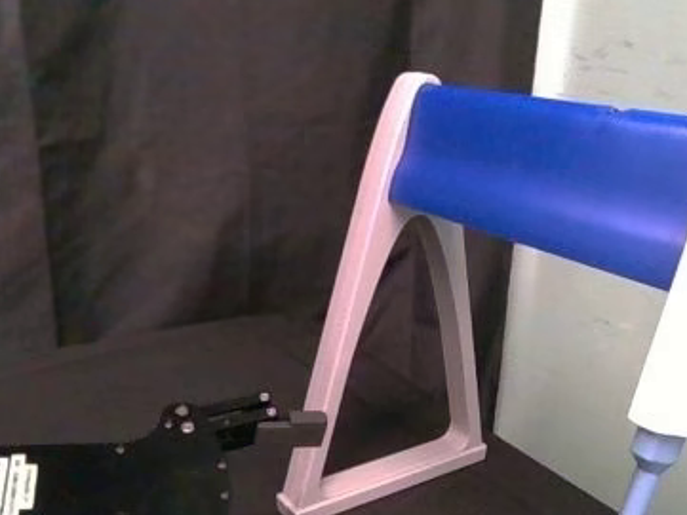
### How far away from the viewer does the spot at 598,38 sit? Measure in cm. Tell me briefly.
The spot at 598,38 has a depth from the camera of 81.9 cm.

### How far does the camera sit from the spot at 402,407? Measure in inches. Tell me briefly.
Seen from the camera, the spot at 402,407 lies at a depth of 25.4 in.

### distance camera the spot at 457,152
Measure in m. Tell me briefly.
The depth of the spot at 457,152 is 0.405 m.

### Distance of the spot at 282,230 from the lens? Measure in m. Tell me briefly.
The camera is separated from the spot at 282,230 by 0.802 m.

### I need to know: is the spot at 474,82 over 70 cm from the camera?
yes

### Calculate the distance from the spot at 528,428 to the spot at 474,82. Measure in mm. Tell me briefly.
The Euclidean distance from the spot at 528,428 to the spot at 474,82 measures 469 mm.

